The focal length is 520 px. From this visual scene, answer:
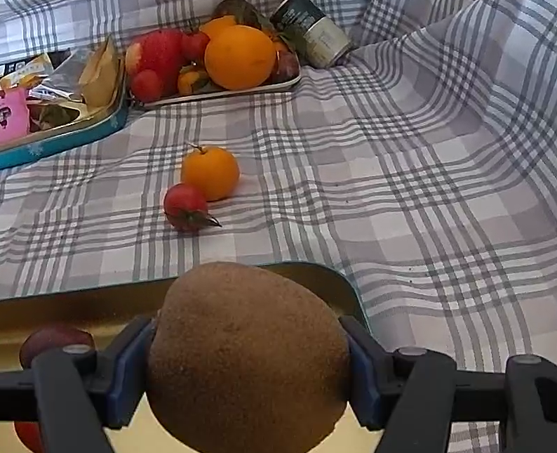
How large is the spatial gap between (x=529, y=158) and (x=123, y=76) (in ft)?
1.436

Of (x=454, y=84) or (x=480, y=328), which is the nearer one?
(x=480, y=328)

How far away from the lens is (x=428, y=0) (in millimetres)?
498

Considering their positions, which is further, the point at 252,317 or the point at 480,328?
the point at 480,328

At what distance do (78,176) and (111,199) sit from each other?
0.068 metres

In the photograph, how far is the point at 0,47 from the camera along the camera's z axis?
62.8 cm

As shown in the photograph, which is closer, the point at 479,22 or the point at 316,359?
the point at 316,359

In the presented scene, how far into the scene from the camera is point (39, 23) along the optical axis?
0.623 m

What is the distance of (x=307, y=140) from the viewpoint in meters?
0.467

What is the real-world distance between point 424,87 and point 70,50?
470 millimetres

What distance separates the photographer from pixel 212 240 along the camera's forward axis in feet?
1.231

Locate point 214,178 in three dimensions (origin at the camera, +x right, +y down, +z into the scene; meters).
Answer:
(-0.049, -0.036, 0.398)

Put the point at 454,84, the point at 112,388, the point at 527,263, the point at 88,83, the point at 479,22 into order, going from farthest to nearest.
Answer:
the point at 88,83 > the point at 454,84 > the point at 479,22 > the point at 527,263 > the point at 112,388

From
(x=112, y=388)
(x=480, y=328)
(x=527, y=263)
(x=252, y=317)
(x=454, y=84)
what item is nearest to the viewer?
(x=112, y=388)

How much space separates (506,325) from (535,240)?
74 mm

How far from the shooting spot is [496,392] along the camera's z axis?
3.36 inches

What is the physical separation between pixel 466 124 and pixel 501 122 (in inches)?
1.71

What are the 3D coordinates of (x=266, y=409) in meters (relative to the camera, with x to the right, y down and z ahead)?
(-0.002, 0.039, 0.107)

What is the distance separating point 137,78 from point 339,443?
42.8cm

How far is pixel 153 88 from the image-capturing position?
1.723ft

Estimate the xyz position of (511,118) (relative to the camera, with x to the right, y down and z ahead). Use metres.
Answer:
(0.183, -0.082, 0.376)

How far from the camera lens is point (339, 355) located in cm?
11.3

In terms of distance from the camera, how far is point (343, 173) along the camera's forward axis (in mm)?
416
